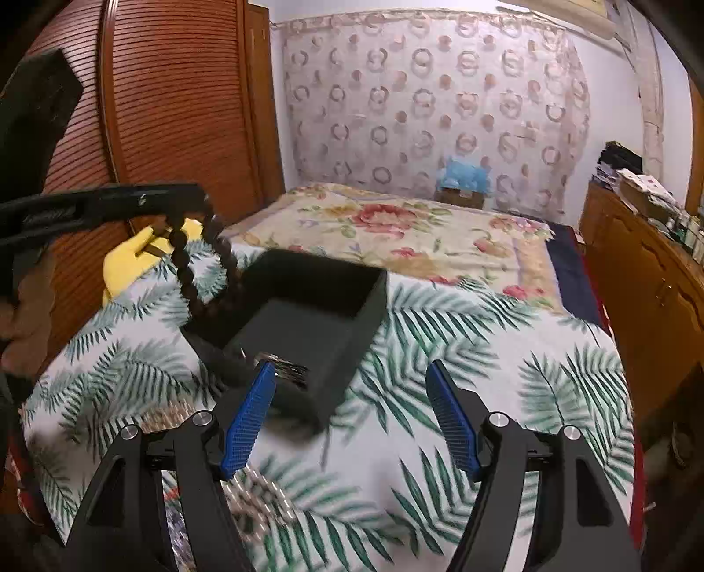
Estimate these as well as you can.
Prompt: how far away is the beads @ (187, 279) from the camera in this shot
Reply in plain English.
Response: The beads @ (187, 279) lies at roughly 159 millimetres from the camera.

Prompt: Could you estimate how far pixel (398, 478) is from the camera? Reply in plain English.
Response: Looking through the camera, pixel (398, 478) is about 145 millimetres away.

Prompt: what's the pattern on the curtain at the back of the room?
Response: It has rings and round dots scattered over a pale background.

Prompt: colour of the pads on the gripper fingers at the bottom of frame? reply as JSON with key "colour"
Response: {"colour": "blue"}

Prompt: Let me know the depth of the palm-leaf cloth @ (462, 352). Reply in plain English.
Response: The estimated depth of the palm-leaf cloth @ (462, 352) from the camera is 220 millimetres.

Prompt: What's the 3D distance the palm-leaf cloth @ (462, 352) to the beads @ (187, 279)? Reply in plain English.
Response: The 3D distance between the palm-leaf cloth @ (462, 352) and the beads @ (187, 279) comes to 225 millimetres.

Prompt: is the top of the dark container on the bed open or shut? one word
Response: Open

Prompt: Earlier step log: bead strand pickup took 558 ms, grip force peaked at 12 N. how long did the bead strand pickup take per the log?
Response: 558 ms

